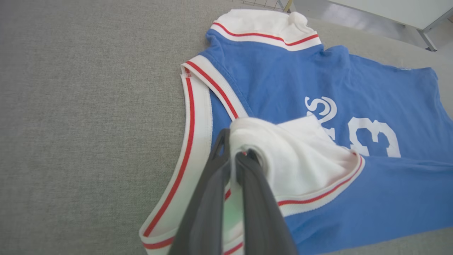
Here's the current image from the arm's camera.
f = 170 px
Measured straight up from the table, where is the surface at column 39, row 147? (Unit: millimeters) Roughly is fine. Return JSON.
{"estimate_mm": 0}
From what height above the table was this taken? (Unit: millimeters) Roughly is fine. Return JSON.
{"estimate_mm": 162}
